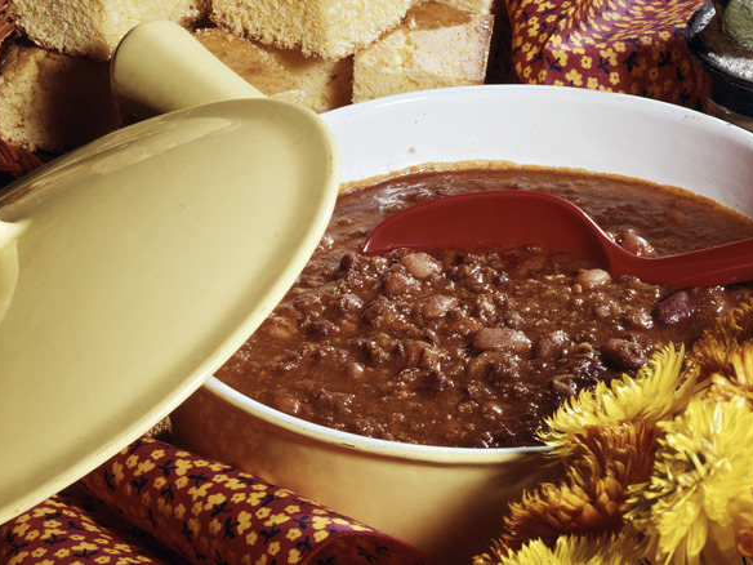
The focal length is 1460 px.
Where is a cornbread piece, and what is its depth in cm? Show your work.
Location: (283, 70)
Endpoints: (196, 38), (350, 96)
Size in pixels = sqrt((350 - 196)^2 + (96 - 38)^2) = 165 px
Real size ≈ 6.9 cm
Depth = focal length * real size / size in pixels = 1460 * 6.9 / 165 = 61.1 cm
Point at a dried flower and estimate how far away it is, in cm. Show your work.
Location: (586, 486)
Endpoints: (508, 546), (653, 432)
Size in pixels = sqrt((653 - 508)^2 + (546 - 432)^2) = 184 px
Real size ≈ 4.2 cm
Depth = focal length * real size / size in pixels = 1460 * 4.2 / 184 = 33.3 cm
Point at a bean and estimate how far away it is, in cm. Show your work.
Location: (502, 339)
Endpoints: (472, 338), (530, 342)
Size in pixels = sqrt((530 - 472)^2 + (342 - 338)^2) = 58 px
Real size ≈ 1.8 cm
Depth = focal length * real size / size in pixels = 1460 * 1.8 / 58 = 45.3 cm
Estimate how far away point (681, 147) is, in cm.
54.7
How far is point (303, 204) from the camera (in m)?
0.372
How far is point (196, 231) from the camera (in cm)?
37.1
